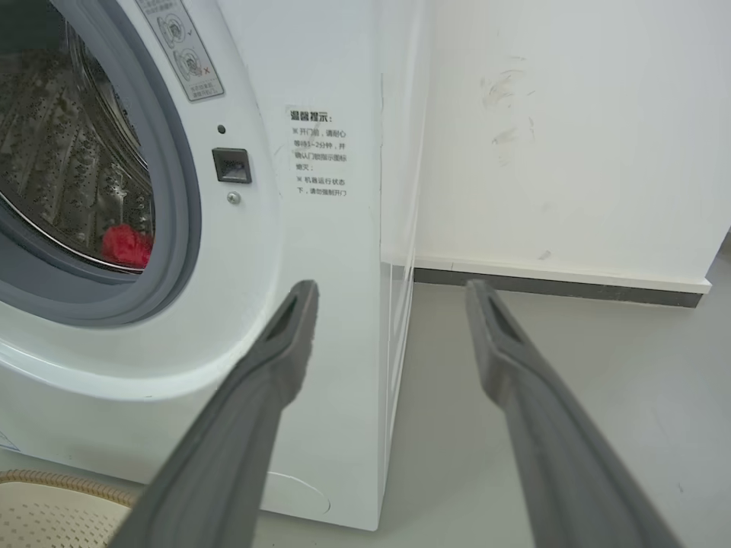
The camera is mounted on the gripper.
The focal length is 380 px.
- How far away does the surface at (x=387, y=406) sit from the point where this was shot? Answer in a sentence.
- The surface at (x=387, y=406) sits about 40 centimeters away.
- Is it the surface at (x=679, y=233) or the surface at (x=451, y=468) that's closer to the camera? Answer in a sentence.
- The nearer one is the surface at (x=451, y=468).
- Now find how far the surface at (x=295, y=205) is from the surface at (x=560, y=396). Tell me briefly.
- Around 19 centimeters.
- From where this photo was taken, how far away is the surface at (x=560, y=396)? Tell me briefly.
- 7 centimeters.
